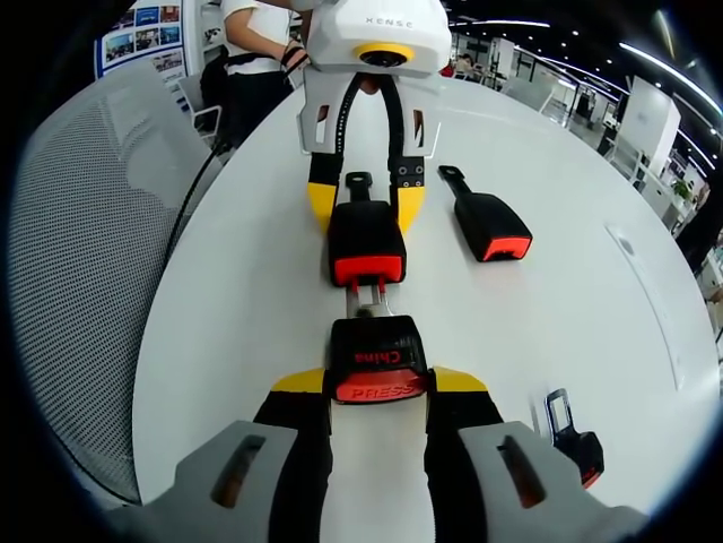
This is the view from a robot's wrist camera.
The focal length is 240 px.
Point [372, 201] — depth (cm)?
18.6 centimeters, roughly.

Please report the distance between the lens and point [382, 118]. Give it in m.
Roughly 0.414 meters.

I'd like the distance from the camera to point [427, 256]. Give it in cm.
Approximately 18.6 centimeters.

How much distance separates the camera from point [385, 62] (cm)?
About 10.8 centimeters from the camera.

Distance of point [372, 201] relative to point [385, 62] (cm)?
Straight line: 10.9 centimeters.

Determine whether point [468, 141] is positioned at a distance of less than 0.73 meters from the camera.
yes

